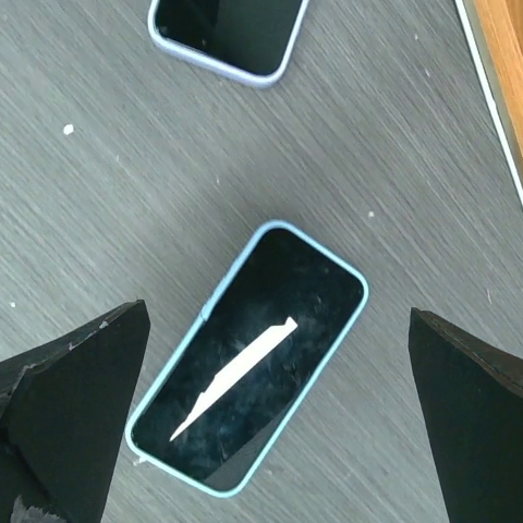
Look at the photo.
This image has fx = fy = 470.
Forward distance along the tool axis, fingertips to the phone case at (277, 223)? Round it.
approximately 10 centimetres

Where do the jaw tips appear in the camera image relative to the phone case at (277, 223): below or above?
below

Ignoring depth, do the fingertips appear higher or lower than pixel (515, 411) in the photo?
higher

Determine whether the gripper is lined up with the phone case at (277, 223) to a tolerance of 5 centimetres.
nope

